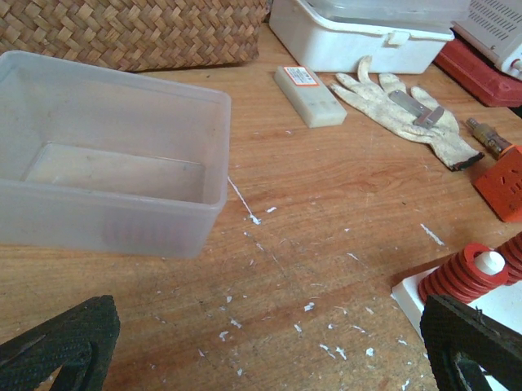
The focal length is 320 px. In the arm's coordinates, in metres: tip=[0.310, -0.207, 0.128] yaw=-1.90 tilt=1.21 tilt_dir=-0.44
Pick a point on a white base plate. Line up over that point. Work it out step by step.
White base plate: at (407, 294)
Spot straight below the gripper: below the image
Offset right in the image ~ 0.131 m
Offset up in the image ~ 0.067 m
Image right, in the arm's axes = (cos(yaw), sin(yaw)) = (cos(-1.90), sin(-1.90)) = (-0.323, -0.946)
Image up, in the arm's axes = (-sin(yaw), cos(yaw)) = (0.946, -0.323)
Move = offset right * image right + offset up * image up = 0.131 * (-0.323, -0.946) + 0.067 * (0.946, -0.323) = (0.021, -0.146) m
Target = tip + move = (0.310, -0.207) + (0.021, -0.146) = (0.331, -0.353) m
Length of the move = sqrt(0.021**2 + (-0.146)**2) = 0.148 m
Lined up already (within 0.02 m)? 0.148 >= 0.02, so no
